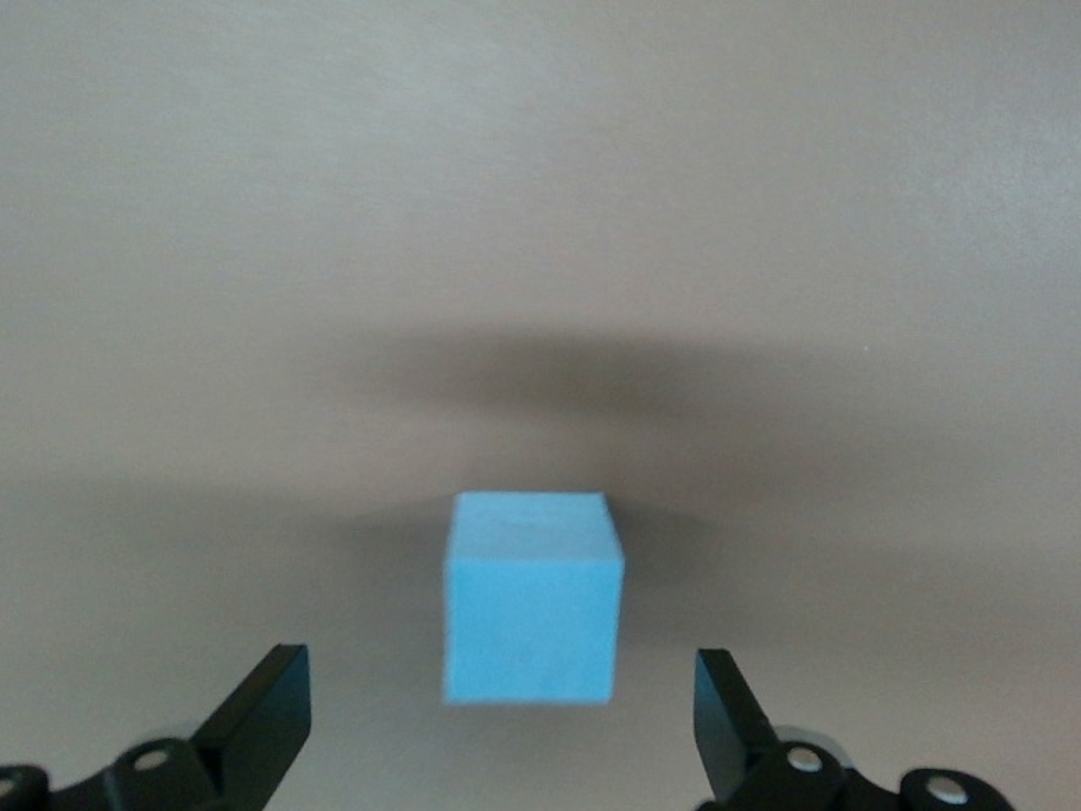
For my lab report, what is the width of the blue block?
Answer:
5.4 cm
